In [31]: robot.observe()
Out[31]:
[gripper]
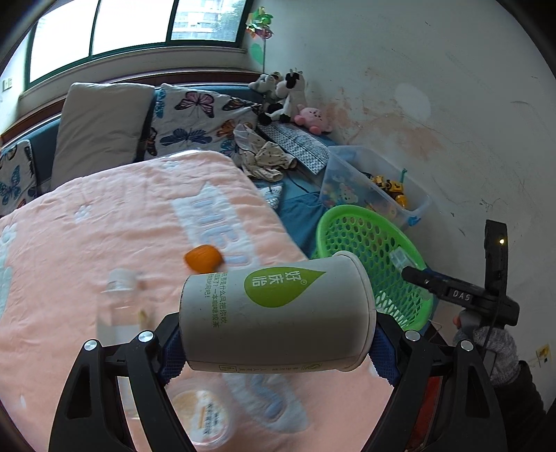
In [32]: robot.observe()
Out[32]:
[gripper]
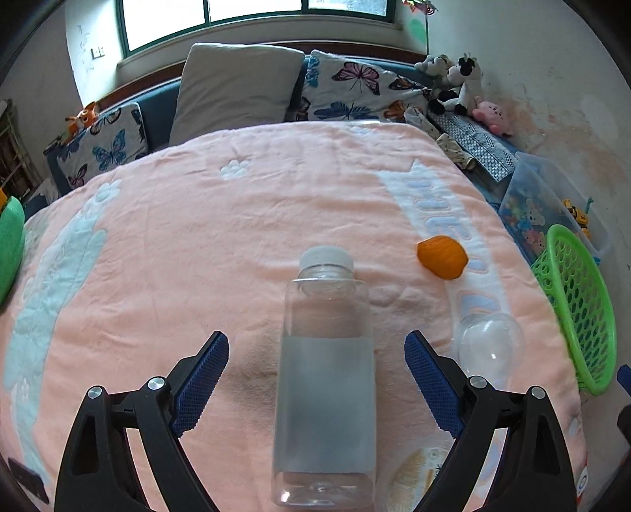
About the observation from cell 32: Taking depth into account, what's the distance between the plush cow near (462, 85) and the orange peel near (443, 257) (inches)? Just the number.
45.1
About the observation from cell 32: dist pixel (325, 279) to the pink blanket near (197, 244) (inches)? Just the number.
5.3
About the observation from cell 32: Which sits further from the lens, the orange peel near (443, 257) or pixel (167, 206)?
pixel (167, 206)
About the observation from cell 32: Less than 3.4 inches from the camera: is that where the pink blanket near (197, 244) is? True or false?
false
